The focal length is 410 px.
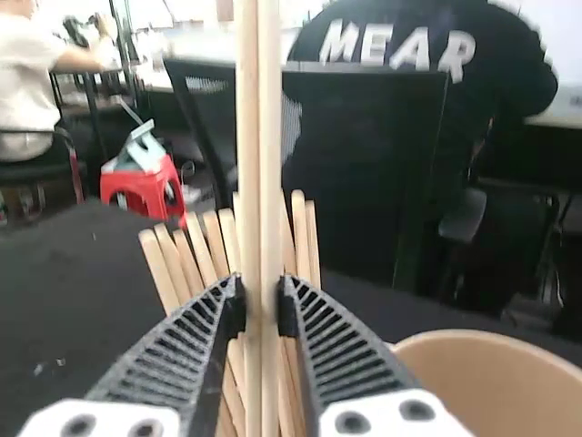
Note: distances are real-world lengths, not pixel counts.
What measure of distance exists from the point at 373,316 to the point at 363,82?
30.7 cm

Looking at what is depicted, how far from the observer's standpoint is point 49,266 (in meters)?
0.51

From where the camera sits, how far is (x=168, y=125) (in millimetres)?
2021

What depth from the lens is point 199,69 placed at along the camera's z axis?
0.66 meters

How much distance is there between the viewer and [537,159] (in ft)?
4.21

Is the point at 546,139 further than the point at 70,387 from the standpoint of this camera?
Yes

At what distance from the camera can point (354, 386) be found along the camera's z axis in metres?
0.08

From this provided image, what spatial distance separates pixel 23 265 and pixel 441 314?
1.603 ft

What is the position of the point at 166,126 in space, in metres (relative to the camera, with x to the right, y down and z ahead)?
(-0.582, -0.424, 2.025)

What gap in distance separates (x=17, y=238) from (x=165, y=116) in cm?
152.4

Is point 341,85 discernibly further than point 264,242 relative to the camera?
Yes

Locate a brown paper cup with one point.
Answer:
[491,383]

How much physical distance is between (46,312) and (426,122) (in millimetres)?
494

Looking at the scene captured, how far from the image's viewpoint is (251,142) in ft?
0.37

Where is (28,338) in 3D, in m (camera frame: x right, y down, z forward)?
(-0.249, 0.122, 0.401)

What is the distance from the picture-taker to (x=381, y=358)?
0.292 feet

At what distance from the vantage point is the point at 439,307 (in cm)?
40.4

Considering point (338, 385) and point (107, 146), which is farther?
point (107, 146)
